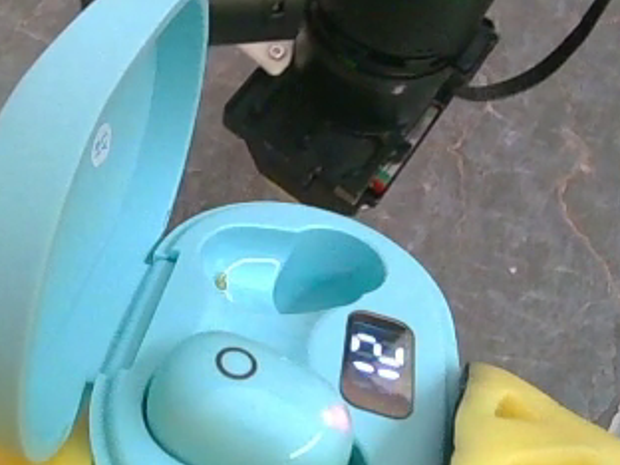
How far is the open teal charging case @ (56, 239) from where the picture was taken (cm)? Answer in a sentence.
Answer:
The distance between the lens and the open teal charging case @ (56, 239) is 5.8 cm.
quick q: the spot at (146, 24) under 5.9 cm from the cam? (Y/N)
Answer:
N
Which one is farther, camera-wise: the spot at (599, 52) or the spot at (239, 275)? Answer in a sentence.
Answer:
Of the spot at (599, 52) and the spot at (239, 275), the more distant from the viewpoint is the spot at (599, 52).
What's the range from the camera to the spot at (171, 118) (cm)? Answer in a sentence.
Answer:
From the viewpoint of this photo, the spot at (171, 118) is 10.3 cm away.
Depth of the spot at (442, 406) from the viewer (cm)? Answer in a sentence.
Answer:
The depth of the spot at (442, 406) is 8.9 cm.
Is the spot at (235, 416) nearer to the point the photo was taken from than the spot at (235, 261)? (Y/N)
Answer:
Y
